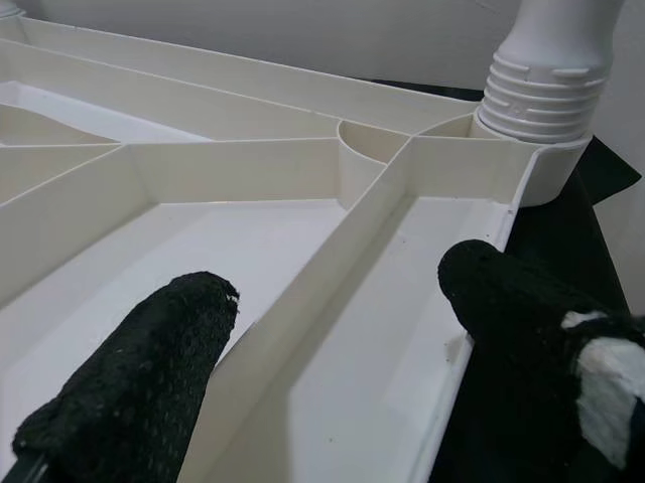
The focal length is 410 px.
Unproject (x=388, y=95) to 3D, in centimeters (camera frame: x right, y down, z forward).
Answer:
(3.7, -8.8, 24.6)

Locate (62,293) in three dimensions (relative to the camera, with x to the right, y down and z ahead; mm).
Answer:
(-109, 21, 168)

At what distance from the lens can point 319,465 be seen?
4.29 inches

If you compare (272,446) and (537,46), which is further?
(537,46)

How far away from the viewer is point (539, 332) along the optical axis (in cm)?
6.9

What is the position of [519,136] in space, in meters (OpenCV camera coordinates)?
(0.093, -0.051, 0.197)

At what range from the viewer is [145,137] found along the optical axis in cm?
29.1

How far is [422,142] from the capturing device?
0.642ft

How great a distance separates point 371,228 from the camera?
178 mm

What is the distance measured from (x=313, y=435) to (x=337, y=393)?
0.014 m

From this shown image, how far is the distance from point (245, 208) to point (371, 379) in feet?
0.416

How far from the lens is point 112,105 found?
32.6 centimetres

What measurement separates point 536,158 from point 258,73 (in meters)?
0.191

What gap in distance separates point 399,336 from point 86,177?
6.27 inches

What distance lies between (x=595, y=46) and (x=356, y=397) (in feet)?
0.572

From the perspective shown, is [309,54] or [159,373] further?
[309,54]

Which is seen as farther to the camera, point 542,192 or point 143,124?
point 143,124

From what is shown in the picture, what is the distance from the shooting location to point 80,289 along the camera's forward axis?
0.169 m

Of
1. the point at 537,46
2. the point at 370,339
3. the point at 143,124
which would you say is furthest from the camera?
the point at 143,124

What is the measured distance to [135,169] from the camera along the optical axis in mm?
213

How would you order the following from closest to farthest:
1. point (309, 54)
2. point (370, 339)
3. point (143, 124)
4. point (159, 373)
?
point (159, 373) < point (370, 339) < point (143, 124) < point (309, 54)

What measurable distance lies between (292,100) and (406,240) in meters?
0.150

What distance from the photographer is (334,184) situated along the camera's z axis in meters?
0.219
